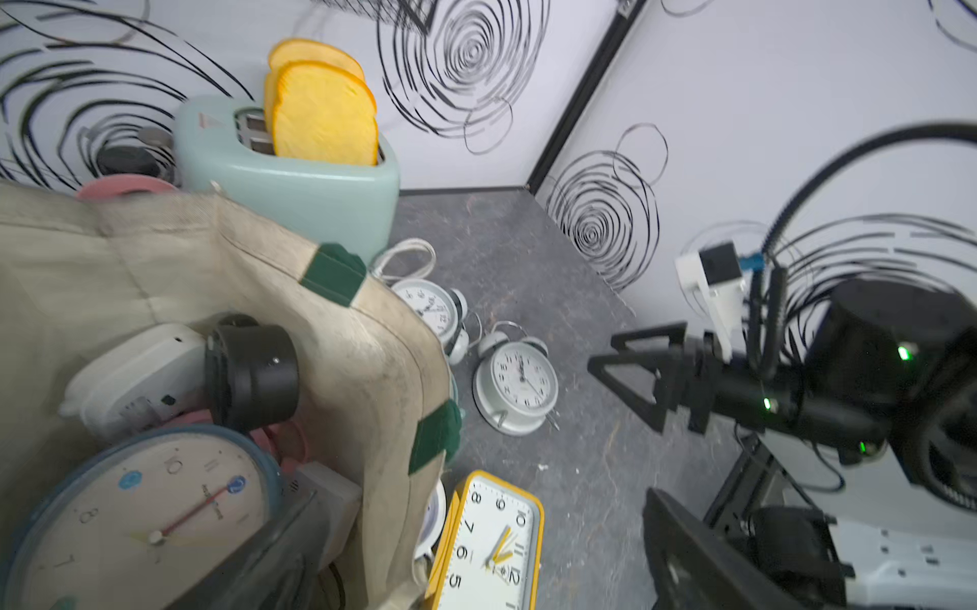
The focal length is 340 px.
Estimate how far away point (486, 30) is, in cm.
57.0
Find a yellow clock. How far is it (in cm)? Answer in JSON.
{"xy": [486, 560], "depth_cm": 33.9}
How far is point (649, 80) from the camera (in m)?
0.69
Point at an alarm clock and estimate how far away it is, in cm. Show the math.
Pixel: (517, 386)
Edges: (474, 373), (557, 385)
Size in pixels = sqrt((557 - 474)^2 + (385 - 373)^2) = 84 px
True size: about 11.9 cm
Distance from the camera = focal length * true size / size in pixels = 340 * 11.9 / 84 = 48.2 cm
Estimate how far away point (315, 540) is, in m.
0.09
